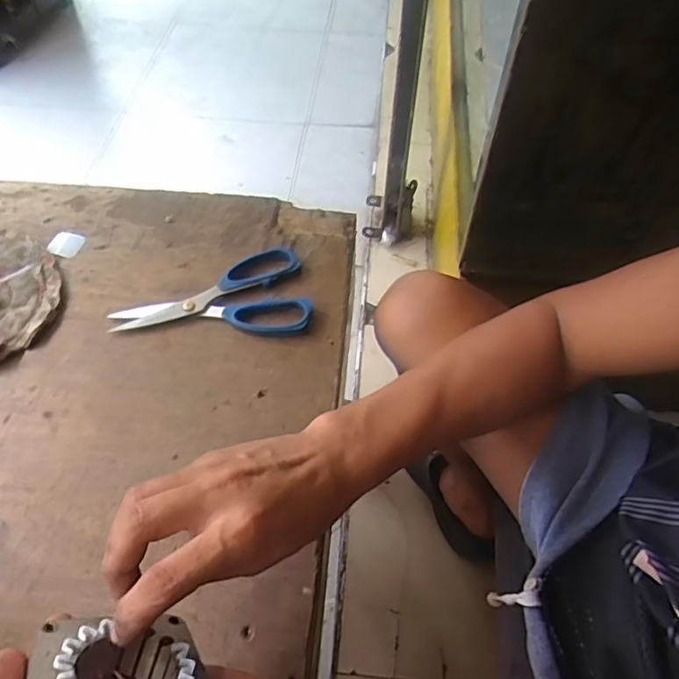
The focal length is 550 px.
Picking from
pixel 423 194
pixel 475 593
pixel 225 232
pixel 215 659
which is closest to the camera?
pixel 215 659

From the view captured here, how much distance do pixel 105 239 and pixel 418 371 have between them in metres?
0.35

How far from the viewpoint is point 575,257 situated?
0.68 meters

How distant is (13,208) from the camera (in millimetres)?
578

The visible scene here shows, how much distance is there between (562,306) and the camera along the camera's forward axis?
41.8 cm

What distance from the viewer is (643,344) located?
369 millimetres

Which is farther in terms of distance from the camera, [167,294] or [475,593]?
[475,593]

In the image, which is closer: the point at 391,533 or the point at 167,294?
the point at 167,294

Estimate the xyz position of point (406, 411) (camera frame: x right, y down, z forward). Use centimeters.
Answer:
(4.5, 4.9, 36.8)

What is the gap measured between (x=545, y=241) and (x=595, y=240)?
0.06 metres

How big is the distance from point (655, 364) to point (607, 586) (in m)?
0.17

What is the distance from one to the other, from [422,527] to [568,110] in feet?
2.04

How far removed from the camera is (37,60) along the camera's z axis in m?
2.02

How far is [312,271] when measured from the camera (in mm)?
528

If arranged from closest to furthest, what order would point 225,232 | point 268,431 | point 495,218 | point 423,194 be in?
point 268,431 < point 225,232 < point 495,218 < point 423,194

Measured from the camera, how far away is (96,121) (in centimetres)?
192.4

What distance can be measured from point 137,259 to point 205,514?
33.9cm

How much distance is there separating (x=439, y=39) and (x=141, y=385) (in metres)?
0.91

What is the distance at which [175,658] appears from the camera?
0.27 meters

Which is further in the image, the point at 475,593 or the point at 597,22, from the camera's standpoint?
the point at 475,593

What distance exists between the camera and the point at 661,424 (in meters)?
0.56

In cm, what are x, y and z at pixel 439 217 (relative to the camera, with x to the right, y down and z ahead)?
(20.3, -25.0, 111.4)

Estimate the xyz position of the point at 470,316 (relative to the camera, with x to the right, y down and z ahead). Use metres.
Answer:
(0.116, -0.021, 0.483)
